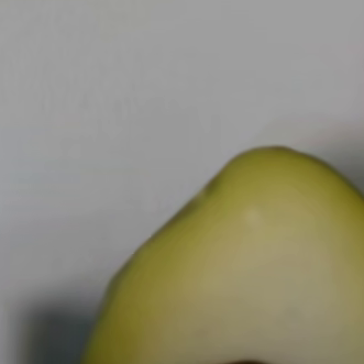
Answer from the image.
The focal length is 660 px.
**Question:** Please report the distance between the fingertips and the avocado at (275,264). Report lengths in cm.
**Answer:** 3.1

